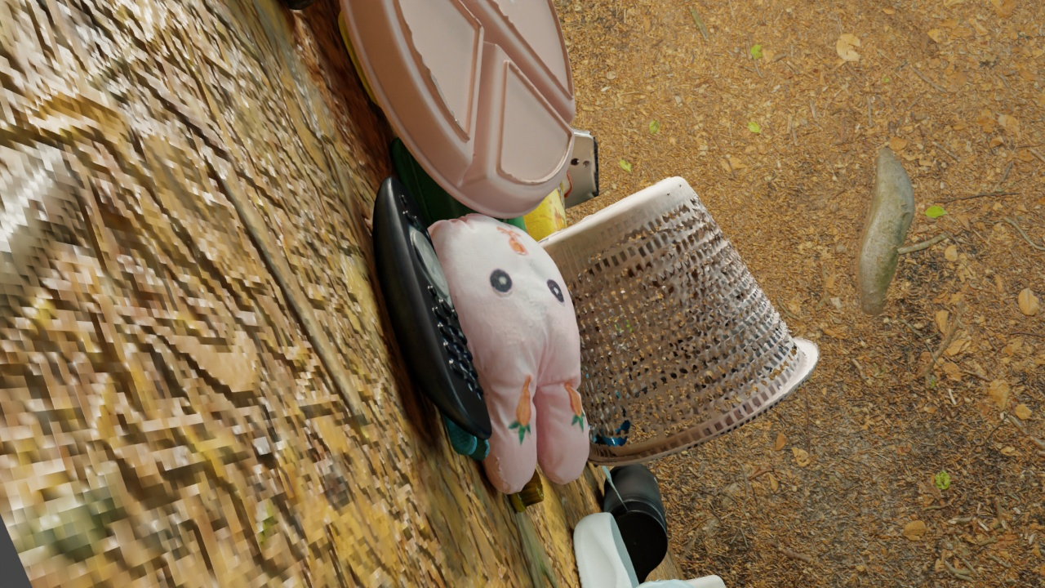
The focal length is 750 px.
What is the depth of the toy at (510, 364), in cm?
41.5
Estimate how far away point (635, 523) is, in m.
0.785
